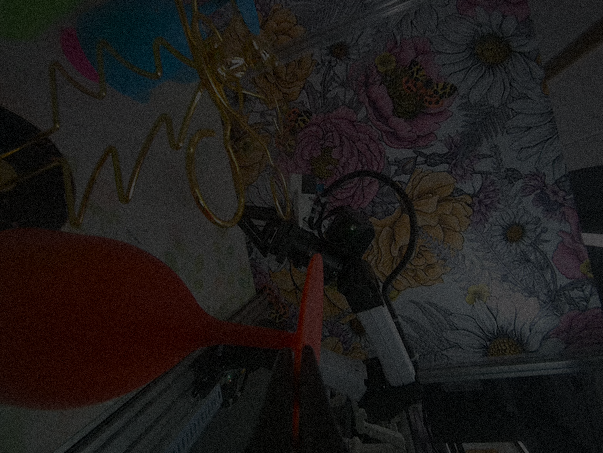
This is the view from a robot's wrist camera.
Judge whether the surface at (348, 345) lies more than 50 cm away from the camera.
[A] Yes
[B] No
[A] Yes
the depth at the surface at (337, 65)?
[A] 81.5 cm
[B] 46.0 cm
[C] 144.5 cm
[A] 81.5 cm
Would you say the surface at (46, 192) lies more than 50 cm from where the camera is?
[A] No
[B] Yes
[A] No
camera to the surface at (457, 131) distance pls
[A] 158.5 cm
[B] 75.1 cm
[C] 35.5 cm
[B] 75.1 cm
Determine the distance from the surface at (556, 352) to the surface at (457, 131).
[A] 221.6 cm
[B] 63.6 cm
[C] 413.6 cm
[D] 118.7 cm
[B] 63.6 cm
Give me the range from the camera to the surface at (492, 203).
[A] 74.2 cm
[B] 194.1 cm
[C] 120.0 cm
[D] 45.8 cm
[A] 74.2 cm
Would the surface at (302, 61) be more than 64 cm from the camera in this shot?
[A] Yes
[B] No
[A] Yes
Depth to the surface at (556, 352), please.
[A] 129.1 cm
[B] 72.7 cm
[B] 72.7 cm
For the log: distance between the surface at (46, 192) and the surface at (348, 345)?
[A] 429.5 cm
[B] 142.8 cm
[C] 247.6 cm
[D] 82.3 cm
[D] 82.3 cm
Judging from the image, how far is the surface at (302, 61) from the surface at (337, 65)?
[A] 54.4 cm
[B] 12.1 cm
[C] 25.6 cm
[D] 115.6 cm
[B] 12.1 cm
